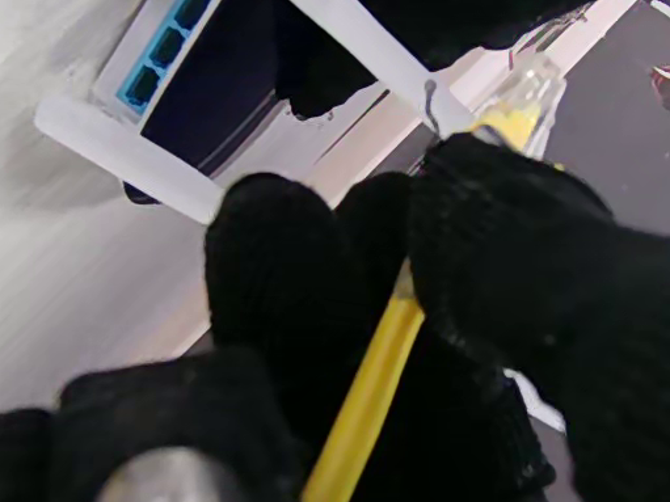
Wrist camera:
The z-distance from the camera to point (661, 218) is 62 cm.
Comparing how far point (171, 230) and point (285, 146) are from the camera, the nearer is point (171, 230).
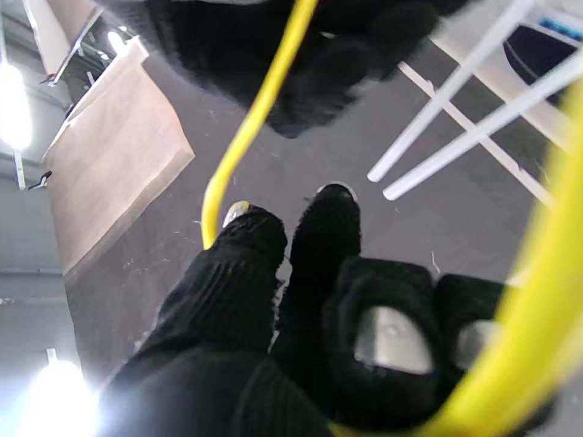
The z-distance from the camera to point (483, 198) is 48 cm.
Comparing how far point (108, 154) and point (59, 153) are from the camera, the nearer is point (108, 154).
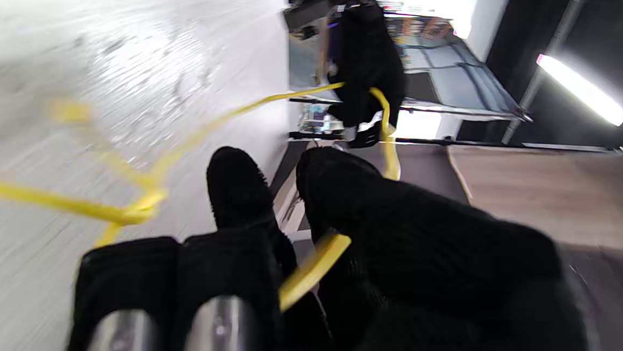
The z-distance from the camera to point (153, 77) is 29 cm.
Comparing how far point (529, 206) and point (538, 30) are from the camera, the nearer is point (529, 206).
